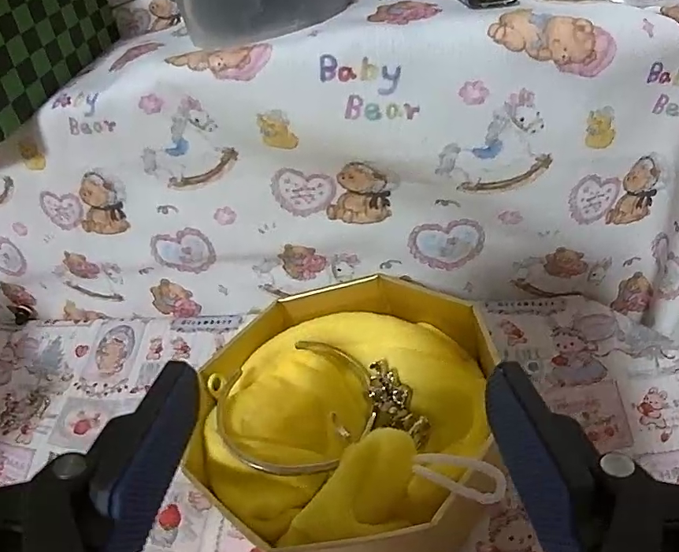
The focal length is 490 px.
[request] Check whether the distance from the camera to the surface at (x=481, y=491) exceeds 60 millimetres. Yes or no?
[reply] yes
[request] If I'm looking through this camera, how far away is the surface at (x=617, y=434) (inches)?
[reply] 6.9 inches
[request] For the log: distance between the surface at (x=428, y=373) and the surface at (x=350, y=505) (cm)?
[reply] 6.5 centimetres
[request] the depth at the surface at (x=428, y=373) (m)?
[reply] 0.184 metres
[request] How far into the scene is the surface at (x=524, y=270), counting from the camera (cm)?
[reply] 23.1 centimetres
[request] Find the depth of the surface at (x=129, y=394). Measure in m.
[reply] 0.237 metres
